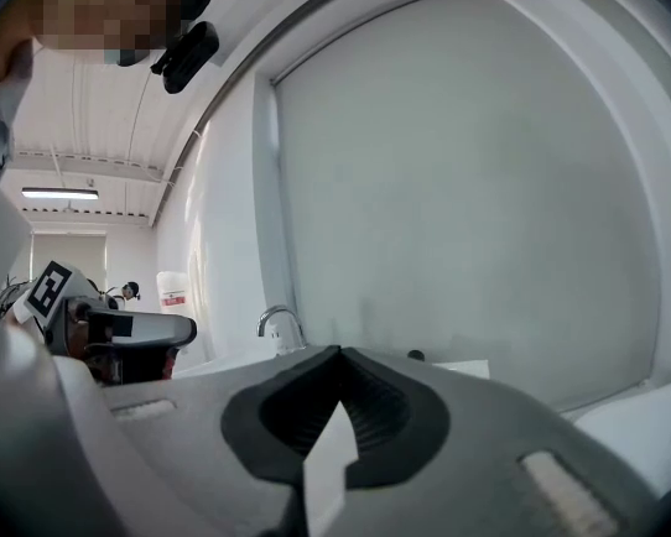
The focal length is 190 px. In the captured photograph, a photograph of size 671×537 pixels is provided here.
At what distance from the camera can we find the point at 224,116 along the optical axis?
1.072m

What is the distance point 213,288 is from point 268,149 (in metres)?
0.952

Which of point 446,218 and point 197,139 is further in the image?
point 197,139

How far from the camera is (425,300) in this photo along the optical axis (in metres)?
0.585

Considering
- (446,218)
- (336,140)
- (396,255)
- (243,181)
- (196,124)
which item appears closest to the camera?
(446,218)

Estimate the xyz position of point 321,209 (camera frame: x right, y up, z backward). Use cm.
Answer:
(-6.4, 26.3, -80.4)

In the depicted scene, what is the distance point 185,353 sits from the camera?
1134 mm

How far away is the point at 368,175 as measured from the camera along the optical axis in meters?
0.676

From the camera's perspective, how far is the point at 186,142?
1417 mm

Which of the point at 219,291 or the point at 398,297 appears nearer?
the point at 398,297

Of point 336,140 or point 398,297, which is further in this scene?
point 336,140

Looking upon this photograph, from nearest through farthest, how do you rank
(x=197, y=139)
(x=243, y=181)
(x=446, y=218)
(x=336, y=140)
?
1. (x=446, y=218)
2. (x=336, y=140)
3. (x=243, y=181)
4. (x=197, y=139)

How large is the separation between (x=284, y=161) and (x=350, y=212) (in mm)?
555

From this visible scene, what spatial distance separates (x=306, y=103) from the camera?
2.760 ft

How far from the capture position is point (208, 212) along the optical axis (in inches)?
45.10

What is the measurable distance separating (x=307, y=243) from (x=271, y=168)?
0.493 metres

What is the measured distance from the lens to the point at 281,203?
94.2 centimetres

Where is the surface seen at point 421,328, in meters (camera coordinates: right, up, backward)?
(0.292, -0.208, -0.593)

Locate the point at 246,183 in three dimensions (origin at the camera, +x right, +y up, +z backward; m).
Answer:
(-0.458, 0.432, -0.850)

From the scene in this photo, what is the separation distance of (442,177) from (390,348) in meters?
0.632

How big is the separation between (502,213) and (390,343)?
57.7 centimetres

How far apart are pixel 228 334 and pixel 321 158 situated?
1.134m

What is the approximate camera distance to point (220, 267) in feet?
3.400
